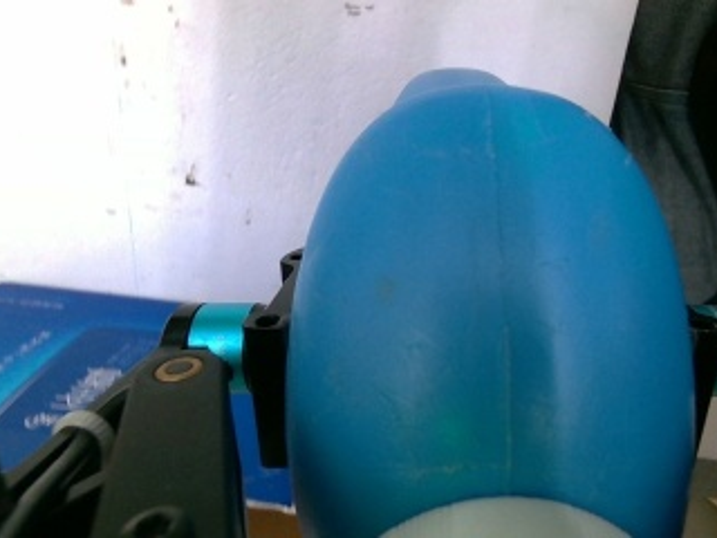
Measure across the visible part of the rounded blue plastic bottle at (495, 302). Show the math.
Actual span ≈ 5.7 cm
Endpoints: (293, 304), (681, 301)
Span in the image = sqrt((681 - 293)^2 + (304 - 301)^2) = 388 px
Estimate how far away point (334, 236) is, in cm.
7.2
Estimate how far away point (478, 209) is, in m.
0.068
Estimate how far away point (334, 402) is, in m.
0.066
